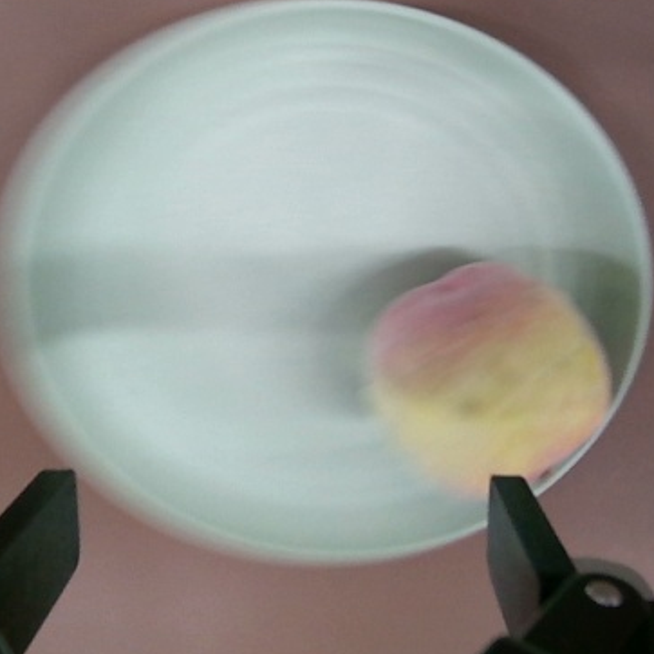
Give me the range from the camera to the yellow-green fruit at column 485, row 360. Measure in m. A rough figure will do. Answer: It's 0.22m away.
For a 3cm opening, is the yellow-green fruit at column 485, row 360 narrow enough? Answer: No.
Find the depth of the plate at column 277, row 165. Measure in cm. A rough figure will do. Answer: The plate at column 277, row 165 sits about 25cm away.
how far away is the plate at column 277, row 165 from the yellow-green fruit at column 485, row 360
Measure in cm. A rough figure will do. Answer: The distance is about 10cm.
